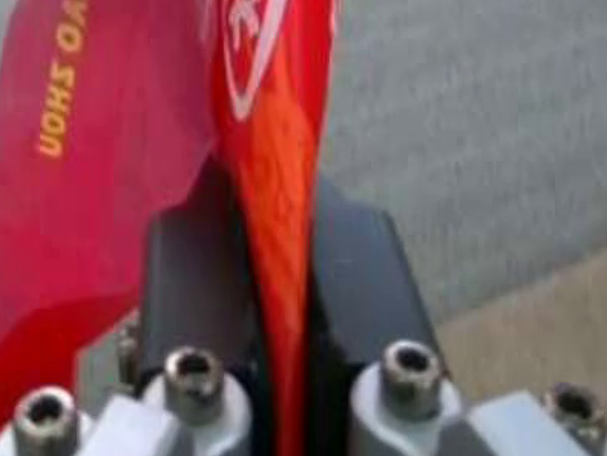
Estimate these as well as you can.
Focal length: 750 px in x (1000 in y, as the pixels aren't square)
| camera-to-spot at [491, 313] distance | 74.8 centimetres |
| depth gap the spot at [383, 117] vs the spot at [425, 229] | 14.3 centimetres |
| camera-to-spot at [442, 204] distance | 86.4 centimetres |
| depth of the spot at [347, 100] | 99.6 centimetres |
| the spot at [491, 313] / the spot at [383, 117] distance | 29.3 centimetres |
